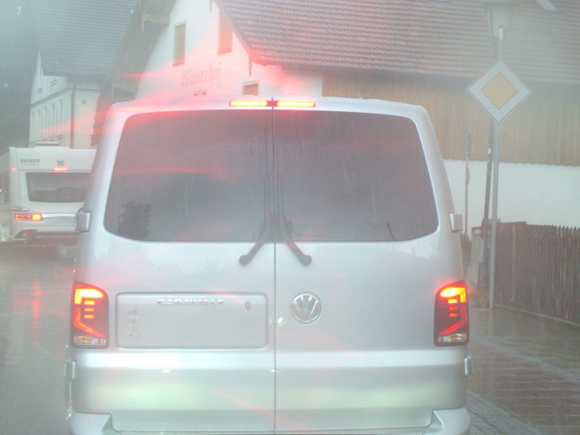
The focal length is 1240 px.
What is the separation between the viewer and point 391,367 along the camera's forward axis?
5.30 metres

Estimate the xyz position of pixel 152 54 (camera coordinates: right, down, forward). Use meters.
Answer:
(-4.63, -5.44, 41.89)

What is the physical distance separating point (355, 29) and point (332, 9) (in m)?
1.37

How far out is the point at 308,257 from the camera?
5289 mm

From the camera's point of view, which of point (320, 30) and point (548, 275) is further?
point (320, 30)

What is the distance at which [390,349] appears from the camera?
5.33 metres

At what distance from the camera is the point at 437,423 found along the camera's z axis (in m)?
5.33

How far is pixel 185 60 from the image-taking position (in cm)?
3961

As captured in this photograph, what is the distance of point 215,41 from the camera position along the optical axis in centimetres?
3743

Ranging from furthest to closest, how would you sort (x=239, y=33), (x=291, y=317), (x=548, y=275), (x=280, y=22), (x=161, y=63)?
(x=161, y=63), (x=239, y=33), (x=280, y=22), (x=548, y=275), (x=291, y=317)

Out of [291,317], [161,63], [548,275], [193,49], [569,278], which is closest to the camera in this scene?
[291,317]

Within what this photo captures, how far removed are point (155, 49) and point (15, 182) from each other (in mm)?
14432

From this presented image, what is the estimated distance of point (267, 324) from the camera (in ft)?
16.9

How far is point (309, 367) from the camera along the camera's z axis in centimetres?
527

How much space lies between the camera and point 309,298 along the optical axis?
526 cm

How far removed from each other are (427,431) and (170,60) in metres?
36.4

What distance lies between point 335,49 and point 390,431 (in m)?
27.8

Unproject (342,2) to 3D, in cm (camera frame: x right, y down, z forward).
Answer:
(148, -604, 3518)

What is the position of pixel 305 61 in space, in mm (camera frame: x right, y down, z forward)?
(397, -3947, 31554)

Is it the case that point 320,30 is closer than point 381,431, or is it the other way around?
point 381,431

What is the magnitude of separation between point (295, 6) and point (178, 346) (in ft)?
96.9

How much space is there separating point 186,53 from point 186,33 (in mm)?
633

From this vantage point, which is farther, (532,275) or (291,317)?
(532,275)
